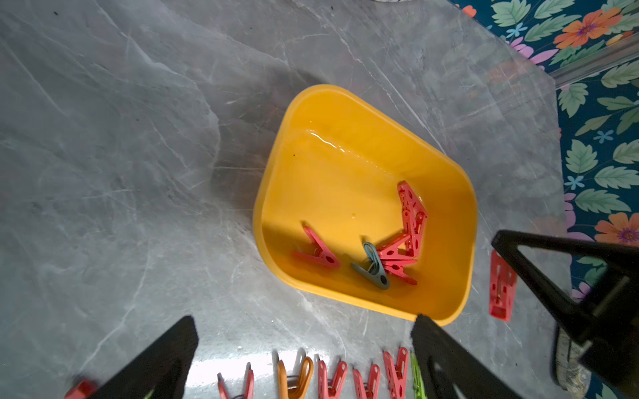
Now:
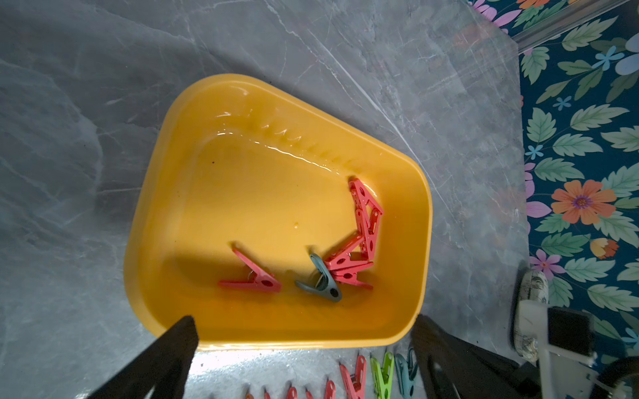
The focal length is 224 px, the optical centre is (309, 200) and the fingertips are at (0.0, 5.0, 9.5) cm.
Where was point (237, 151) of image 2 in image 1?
[312, 148]
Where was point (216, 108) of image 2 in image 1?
[309, 111]
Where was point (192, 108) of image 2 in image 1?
[301, 108]
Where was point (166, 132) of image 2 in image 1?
[286, 124]
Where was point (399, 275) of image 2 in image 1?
[442, 275]
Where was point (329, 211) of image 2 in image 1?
[380, 208]
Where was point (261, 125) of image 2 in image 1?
[334, 129]
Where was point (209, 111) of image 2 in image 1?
[307, 112]
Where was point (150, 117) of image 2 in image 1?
[253, 116]
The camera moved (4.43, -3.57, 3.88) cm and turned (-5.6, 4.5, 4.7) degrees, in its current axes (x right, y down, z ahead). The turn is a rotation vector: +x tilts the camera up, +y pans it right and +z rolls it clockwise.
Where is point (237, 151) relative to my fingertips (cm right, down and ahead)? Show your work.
Same point in image 1: (312, 148)
Lens distortion: small
Corrected for the turn = (312, 148) rotated by (5.6, -4.5, -4.7) degrees = (289, 125)
Parallax in x = 289 − 237 = 52 px
Pixels from centre = 289 − 309 = -20 px
Depth = (focal length × move right − pixels from centre × move ahead) / parallax = (224 × 4.43 − (-20) × 3.88) / 52 = (992.32 − (-77.6)) / 52 = 1069.92 / 52 = 20.6 cm
Right of the camera ≈ -6.6 cm
Down from the camera ≈ -4.2 cm
From the fingertips = (right, down, depth) − fingertips = (-6.6, -4.2, 20.6) − (0.0, 5.0, 9.5) = (-6.6, -9.2, 11.1) cm
Between the fingers? no
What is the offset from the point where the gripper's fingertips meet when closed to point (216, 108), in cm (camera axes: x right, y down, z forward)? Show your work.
Same point in image 1: (309, 111)
Lens distortion: small
Corrected for the turn = (309, 111) rotated by (5.6, -4.5, -4.7) degrees = (282, 85)
Parallax in x = 282 − 216 = 66 px
Pixels from centre = 282 − 309 = -27 px
Depth = (focal length × move right − pixels from centre × move ahead) / parallax = (224 × 4.43 − (-27) × 3.88) / 66 = (992.32 − (-104.76)) / 66 = 1097.08 / 66 = 16.6 cm
Right of the camera ≈ -6.9 cm
Down from the camera ≈ -6.4 cm
From the fingertips = (right, down, depth) − fingertips = (-6.9, -6.4, 16.6) − (0.0, 5.0, 9.5) = (-6.9, -11.4, 7.1) cm
Between the fingers? no
